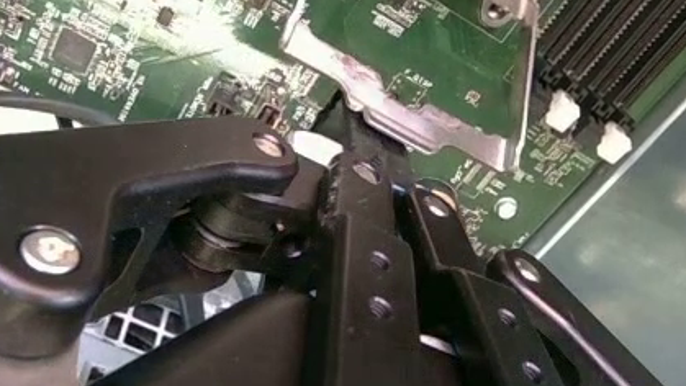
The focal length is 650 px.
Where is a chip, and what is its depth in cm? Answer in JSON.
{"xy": [72, 51], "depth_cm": 19.2}
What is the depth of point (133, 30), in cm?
18.9
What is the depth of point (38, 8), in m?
0.19
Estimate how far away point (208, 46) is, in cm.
19.2
